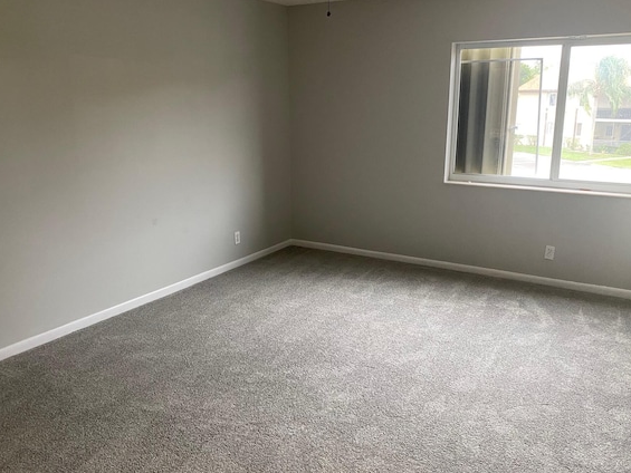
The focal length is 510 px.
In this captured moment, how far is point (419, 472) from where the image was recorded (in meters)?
2.08

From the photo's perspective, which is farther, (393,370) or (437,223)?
(437,223)

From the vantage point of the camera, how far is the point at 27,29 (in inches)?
114

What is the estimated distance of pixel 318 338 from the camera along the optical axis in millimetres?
3270

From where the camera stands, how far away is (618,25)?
356 centimetres

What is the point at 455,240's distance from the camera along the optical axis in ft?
15.0

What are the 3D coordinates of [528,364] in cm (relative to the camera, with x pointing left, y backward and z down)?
(-124, -293, 74)

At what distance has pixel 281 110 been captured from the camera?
5.07 m

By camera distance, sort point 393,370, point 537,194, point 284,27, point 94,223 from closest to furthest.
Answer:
point 393,370 → point 94,223 → point 537,194 → point 284,27

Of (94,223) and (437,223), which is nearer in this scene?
(94,223)

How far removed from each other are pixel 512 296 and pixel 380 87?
2.16 m

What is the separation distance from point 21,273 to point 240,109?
2.28 m

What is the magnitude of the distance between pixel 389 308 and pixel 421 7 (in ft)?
8.40

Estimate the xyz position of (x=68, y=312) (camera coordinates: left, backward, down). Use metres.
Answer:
(1.62, -3.38, 0.50)

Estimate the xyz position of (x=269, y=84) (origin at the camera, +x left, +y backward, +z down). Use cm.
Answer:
(44, -486, -147)

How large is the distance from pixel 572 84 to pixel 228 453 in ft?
12.0

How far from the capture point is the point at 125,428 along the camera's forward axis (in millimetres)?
2385

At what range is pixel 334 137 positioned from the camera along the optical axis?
497 cm

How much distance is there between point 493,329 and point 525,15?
2434 millimetres

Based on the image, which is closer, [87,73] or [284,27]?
[87,73]

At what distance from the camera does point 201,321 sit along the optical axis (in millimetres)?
3540

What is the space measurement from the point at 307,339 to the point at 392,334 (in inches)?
22.1

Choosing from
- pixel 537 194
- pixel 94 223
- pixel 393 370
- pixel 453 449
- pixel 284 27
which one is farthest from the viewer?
pixel 284 27
